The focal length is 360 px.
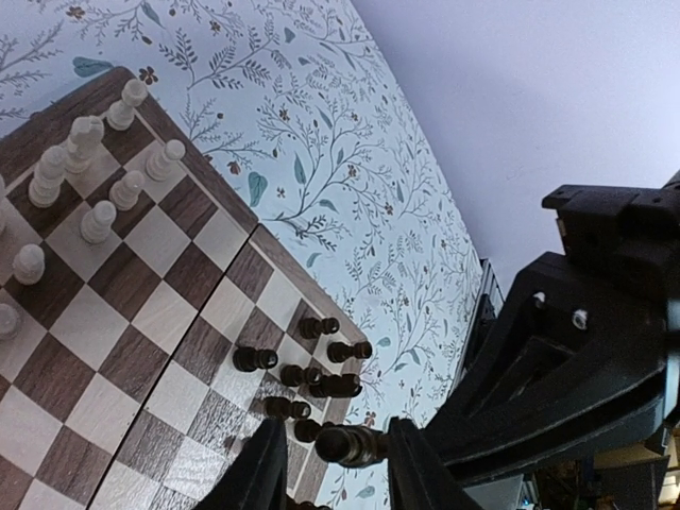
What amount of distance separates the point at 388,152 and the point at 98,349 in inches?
17.26

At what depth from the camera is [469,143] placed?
65.9cm

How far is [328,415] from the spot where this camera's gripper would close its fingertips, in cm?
17.0

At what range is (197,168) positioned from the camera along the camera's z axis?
8.36 inches

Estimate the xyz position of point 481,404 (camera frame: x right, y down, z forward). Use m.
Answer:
(0.048, 0.051, 0.107)

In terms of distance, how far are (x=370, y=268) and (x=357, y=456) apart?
0.292m

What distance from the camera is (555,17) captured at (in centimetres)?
46.7

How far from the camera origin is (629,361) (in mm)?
74

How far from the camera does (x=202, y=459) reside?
0.165 meters

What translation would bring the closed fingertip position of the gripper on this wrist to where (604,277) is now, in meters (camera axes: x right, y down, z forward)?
(0.091, -0.042, 0.008)

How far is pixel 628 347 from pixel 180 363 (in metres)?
0.194

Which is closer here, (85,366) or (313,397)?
(85,366)

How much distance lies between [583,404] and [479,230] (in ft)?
2.302

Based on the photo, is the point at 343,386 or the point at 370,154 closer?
the point at 343,386

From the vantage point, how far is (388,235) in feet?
1.413

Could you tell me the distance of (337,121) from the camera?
40.9cm

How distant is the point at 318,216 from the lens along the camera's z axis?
1.102ft

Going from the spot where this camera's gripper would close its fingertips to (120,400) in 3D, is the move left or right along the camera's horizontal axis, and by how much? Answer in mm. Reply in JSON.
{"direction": "left", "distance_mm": 104}

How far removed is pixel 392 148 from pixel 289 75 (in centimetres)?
20.4

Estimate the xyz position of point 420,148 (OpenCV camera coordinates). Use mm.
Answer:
(144, -176, 599)

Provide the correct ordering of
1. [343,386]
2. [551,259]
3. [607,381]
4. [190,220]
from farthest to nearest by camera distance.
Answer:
[343,386] → [190,220] → [551,259] → [607,381]

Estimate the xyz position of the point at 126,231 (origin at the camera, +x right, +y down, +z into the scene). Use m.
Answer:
(-0.110, -0.010, 0.168)

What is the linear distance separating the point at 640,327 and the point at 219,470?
0.205 m

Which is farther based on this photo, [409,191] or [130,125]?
[409,191]

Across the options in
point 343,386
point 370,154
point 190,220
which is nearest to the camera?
point 190,220

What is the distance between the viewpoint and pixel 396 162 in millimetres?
504

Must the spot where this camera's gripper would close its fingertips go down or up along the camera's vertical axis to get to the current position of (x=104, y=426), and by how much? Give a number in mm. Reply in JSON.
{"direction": "down", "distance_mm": 31}
